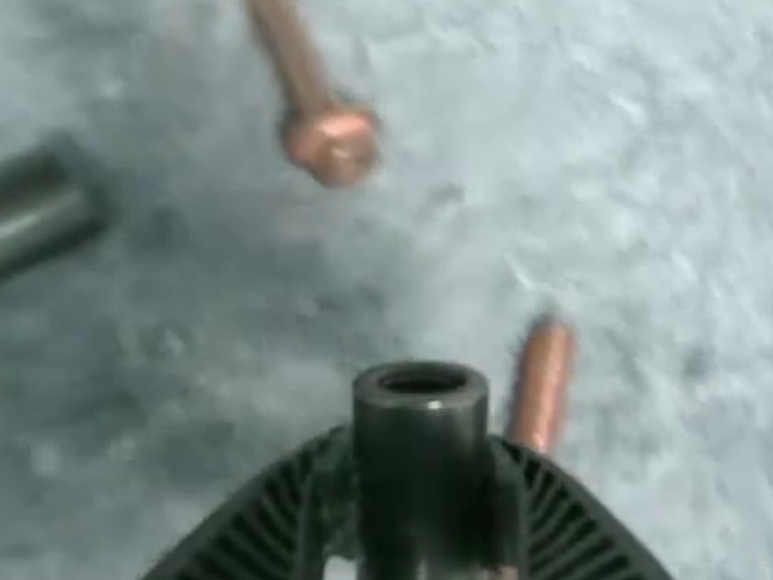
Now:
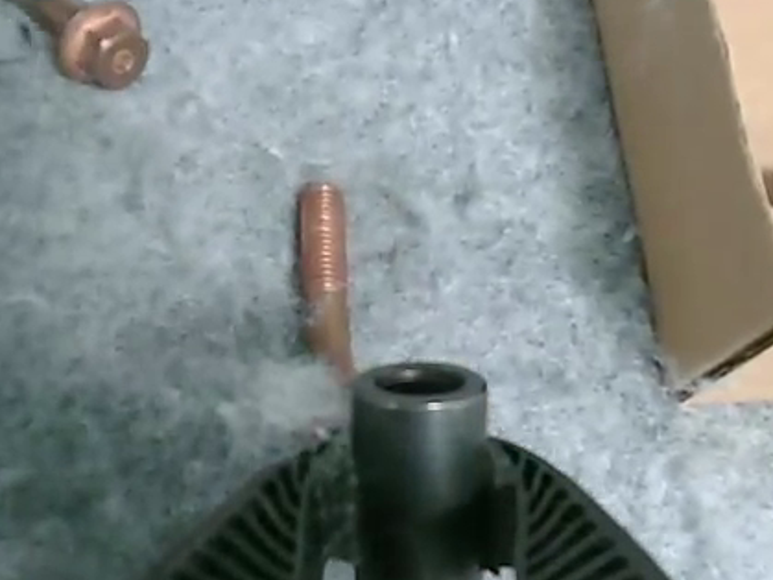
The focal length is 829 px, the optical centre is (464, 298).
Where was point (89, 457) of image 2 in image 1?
hidden
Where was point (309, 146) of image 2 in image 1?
[554, 273]
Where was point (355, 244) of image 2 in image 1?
[575, 390]
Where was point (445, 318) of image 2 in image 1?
[646, 494]
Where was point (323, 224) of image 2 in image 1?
[548, 361]
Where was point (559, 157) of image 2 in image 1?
out of view
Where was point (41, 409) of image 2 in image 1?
hidden
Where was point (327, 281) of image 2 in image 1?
[544, 431]
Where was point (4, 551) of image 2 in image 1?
out of view
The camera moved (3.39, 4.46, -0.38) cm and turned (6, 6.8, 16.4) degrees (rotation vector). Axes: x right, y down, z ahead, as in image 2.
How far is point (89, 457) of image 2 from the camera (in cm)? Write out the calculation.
In image 1: hidden, so can't triangulate
Depth by eye: about 15.0 cm
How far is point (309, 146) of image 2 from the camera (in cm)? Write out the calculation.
In image 1: (554, 273)
Lens distortion: small
With the camera's turn undone = (554, 273) rotated by (-6, -6.8, -16.4) degrees = (458, 348)
Disparity in y = 348 - 146 = 202 px
Pixels from centre = 348 - 298 = 50 px
Depth = (focal length * move down - pixels from centre * move ahead) / disparity = (829 * 4.46 - 50 * (-0.38)) / 202 = (3697.34 - (-19)) / 202 = 3716.34 / 202 = 18.4 cm
